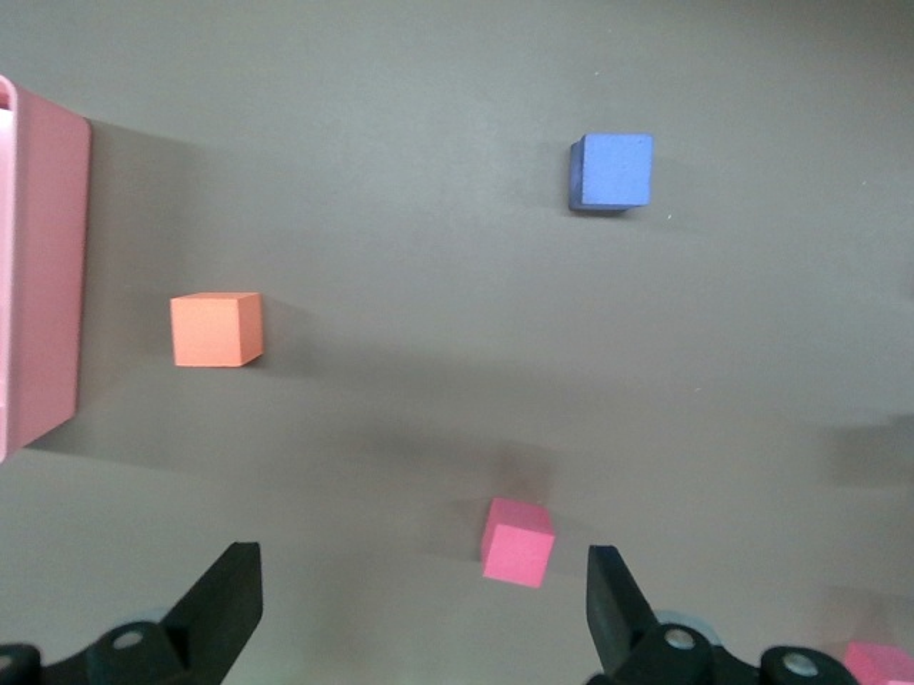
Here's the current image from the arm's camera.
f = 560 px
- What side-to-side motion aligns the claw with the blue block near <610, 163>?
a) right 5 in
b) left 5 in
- a
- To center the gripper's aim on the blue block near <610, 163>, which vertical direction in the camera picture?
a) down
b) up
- b
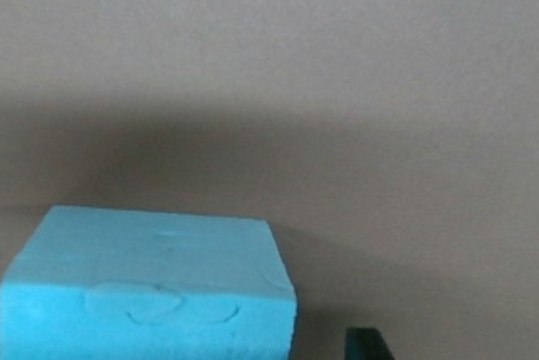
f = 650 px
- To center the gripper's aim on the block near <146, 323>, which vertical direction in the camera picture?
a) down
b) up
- b
